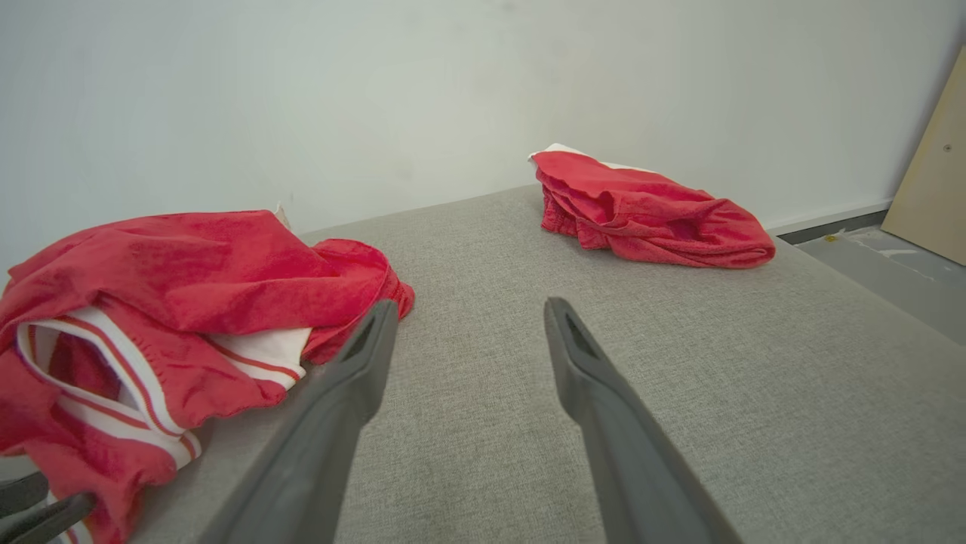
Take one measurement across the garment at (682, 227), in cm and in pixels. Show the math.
Physical size ≈ 18.4 cm
Edge pixels: (543, 188), (773, 254)
Apparent size = sqrt((773 - 543)^2 + (254 - 188)^2) = 239 px
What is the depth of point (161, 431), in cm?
16.9
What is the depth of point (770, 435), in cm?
16.6
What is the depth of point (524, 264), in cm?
30.0
